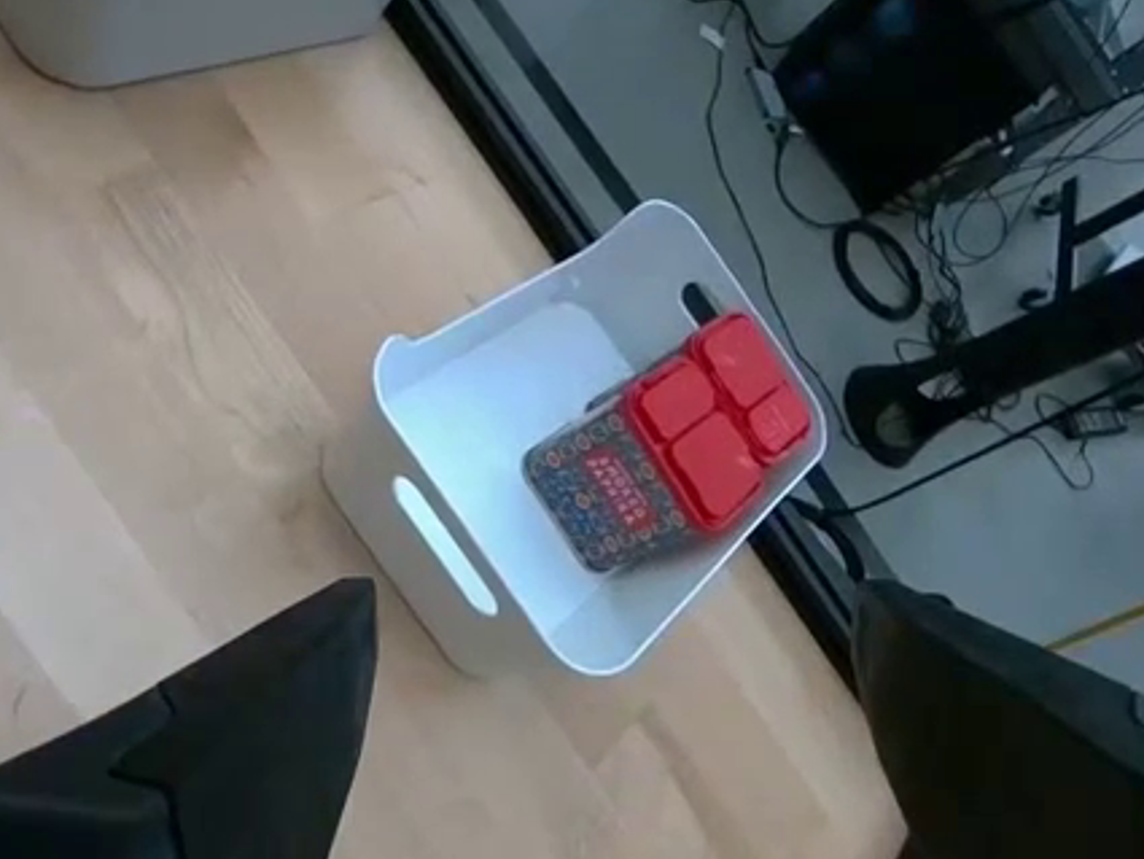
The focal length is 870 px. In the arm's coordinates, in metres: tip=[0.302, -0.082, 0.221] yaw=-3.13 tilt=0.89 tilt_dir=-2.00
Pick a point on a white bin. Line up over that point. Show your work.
White bin: at (483, 386)
Where the gripper would land: (246, 757)
Gap right in the image ≈ 0.084 m
Gap up in the image ≈ 0.167 m
Image right, in the arm's axes = (cos(yaw), sin(yaw)) = (cos(-3.13), sin(-3.13)) = (-1.000, -0.012)
Image up, in the arm's axes = (-sin(yaw), cos(yaw)) = (0.012, -1.000)
Move = gap right * image right + gap up * image up = 0.084 * (-1.000, -0.012) + 0.167 * (0.012, -1.000) = (-0.082, -0.168) m
New position = tip + move = (0.302, -0.082) + (-0.082, -0.168) = (0.220, -0.250) m
Length of the move = sqrt((-0.082)^2 + (-0.168)^2) = 0.187 m
Lined up before the move (within 0.02 m)? 0.187 >= 0.02, so no
